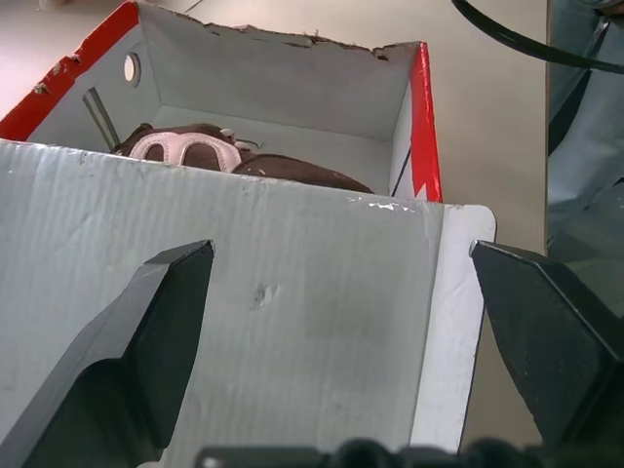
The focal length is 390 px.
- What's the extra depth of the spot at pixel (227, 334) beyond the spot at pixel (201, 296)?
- 32 mm.
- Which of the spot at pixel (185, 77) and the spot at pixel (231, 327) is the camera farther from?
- The spot at pixel (185, 77).
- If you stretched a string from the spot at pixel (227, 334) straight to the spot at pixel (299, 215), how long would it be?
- 46 mm.
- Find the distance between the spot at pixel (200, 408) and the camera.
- 122 mm.
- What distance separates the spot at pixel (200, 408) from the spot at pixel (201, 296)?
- 51 mm.
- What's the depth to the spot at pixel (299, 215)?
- 128 mm.
